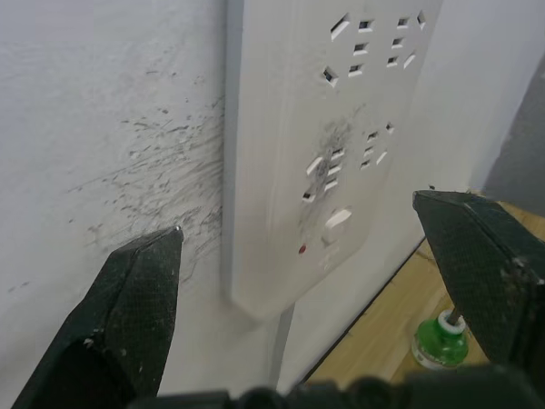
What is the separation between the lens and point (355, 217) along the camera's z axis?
0.591 ft

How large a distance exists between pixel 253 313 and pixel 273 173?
71mm

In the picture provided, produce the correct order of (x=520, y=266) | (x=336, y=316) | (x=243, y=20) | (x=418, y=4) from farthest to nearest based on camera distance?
(x=336, y=316), (x=418, y=4), (x=243, y=20), (x=520, y=266)

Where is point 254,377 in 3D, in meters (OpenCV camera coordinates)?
(-0.012, 0.113, 0.233)

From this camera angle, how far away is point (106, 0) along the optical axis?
7.7 centimetres

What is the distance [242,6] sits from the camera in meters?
0.091

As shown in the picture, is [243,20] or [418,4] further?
[418,4]

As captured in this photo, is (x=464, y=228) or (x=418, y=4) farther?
(x=418, y=4)

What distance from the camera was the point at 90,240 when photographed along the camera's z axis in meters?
0.101

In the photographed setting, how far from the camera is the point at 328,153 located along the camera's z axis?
0.135m

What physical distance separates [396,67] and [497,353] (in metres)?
0.113

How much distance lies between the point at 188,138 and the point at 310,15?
49 millimetres

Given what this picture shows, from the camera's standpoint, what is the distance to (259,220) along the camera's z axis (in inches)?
5.17

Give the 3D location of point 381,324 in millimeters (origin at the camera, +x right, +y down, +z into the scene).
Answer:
(108, 119, 354)

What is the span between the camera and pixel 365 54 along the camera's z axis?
12.5cm

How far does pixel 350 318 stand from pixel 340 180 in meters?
0.229

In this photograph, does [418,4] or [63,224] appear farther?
[418,4]

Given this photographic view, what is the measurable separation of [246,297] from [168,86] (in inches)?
3.65

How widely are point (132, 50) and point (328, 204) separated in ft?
0.325

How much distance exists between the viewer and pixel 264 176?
0.121 m

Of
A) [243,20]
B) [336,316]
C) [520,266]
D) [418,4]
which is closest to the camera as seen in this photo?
[520,266]

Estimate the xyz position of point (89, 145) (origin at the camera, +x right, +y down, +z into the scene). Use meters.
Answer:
(-0.046, -0.015, 0.089)

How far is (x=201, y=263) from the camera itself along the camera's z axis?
0.450 ft
